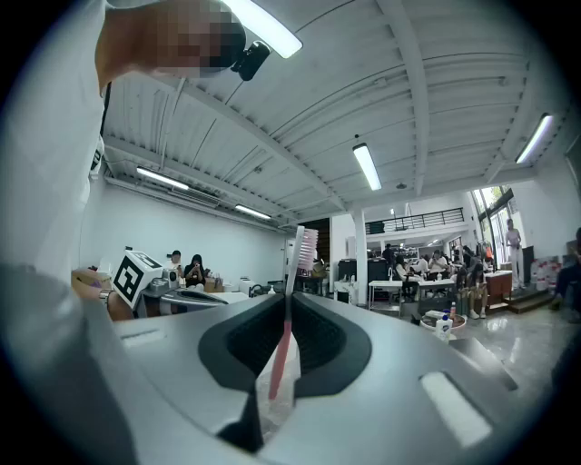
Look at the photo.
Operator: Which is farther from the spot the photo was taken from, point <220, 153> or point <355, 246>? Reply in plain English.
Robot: Point <355, 246>, I'd say.
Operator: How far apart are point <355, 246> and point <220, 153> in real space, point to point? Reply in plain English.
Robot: The distance is about 4.79 metres.
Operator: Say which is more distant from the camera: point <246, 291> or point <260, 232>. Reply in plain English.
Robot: Point <260, 232>, I'd say.
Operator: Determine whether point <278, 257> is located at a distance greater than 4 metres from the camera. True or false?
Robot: true
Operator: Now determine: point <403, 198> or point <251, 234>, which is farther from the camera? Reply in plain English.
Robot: It would be point <251, 234>.
